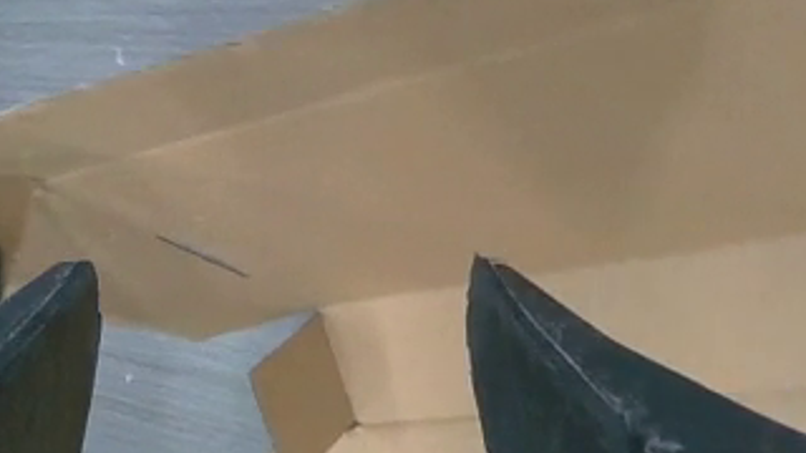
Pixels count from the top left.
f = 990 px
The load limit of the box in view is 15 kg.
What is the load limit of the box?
15 kg

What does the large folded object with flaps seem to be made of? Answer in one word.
Cardboard

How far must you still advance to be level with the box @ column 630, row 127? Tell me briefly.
3.9 inches forward.

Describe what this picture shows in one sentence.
Two dark gripper fingers are held over an open, empty-looking brown cardboard box on a grey surface.

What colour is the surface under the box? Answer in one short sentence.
The surface is grey.

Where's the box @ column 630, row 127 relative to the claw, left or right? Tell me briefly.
right

